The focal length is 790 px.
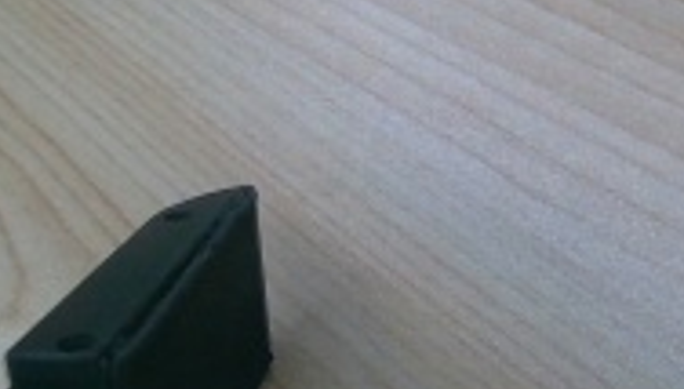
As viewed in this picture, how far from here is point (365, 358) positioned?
10.4 cm

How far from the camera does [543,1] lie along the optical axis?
127 mm

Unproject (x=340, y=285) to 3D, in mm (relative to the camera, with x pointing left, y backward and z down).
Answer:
(0, -110, 12)

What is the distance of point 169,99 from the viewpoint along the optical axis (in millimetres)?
129

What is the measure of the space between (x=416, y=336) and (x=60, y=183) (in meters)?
0.058

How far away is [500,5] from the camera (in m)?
0.129

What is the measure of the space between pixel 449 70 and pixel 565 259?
0.120 ft

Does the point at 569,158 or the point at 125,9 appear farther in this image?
the point at 125,9

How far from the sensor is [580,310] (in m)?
0.102

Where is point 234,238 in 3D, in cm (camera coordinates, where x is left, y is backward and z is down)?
(1.0, -8.5, 0.4)

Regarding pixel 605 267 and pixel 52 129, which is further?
pixel 52 129

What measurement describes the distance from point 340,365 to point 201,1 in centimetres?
6.8

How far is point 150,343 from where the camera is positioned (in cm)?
6.8

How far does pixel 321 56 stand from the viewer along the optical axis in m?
0.129

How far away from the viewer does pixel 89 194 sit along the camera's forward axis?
123mm

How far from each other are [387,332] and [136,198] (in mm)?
42

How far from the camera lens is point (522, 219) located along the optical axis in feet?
0.359

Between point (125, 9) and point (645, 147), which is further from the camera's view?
point (125, 9)

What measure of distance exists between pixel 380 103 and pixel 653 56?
44 millimetres

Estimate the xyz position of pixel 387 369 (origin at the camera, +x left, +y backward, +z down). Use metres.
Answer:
(-0.006, -0.103, 0.022)

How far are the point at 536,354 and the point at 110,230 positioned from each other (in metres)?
0.062
